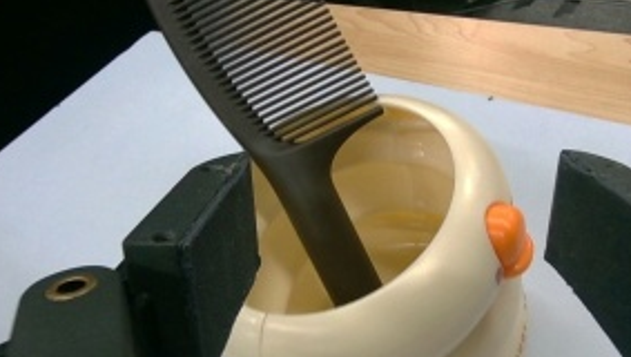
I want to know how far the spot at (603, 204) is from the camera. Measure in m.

0.084 metres

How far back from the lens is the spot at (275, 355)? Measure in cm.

11.9 centimetres

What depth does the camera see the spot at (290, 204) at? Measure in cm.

16.3 centimetres

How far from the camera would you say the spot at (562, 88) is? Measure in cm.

29.7 centimetres

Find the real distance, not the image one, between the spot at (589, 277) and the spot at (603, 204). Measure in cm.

1.6 centimetres

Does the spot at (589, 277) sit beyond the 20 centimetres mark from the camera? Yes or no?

no

